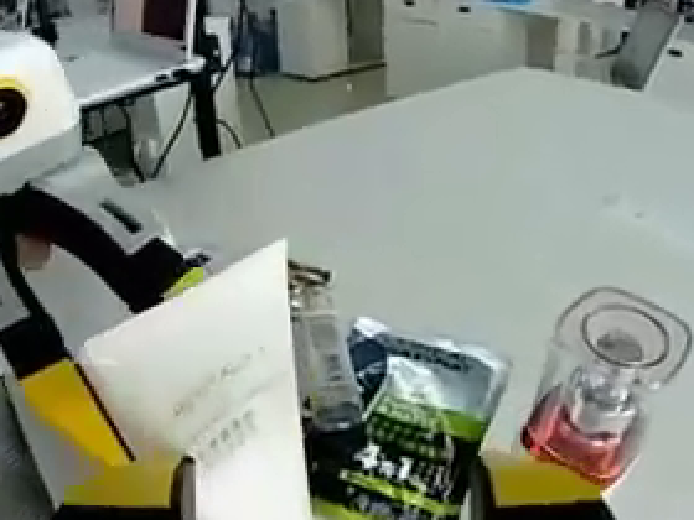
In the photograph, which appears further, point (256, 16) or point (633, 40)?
point (256, 16)

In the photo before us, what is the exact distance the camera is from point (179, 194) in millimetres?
593

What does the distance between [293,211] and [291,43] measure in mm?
3586

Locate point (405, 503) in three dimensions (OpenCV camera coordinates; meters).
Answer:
(0.032, 0.132, 0.259)

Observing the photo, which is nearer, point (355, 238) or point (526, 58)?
point (355, 238)

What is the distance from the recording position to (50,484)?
0.263 meters

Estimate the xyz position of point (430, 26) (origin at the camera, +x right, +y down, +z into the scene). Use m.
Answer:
(0.492, -1.362, 2.808)

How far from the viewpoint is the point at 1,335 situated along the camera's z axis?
0.503 ft

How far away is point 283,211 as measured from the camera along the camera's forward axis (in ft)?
1.803

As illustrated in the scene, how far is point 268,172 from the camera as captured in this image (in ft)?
2.095

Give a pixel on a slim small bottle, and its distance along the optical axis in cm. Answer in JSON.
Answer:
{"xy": [323, 352], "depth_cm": 32.3}

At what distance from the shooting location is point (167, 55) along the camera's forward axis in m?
0.640

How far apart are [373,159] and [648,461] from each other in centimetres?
49.2

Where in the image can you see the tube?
(224, 439)

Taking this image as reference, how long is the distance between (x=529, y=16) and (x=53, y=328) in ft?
9.709

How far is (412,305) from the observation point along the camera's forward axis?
16.15 inches

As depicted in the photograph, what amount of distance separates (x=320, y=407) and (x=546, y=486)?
0.693 ft

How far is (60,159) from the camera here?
0.201 meters
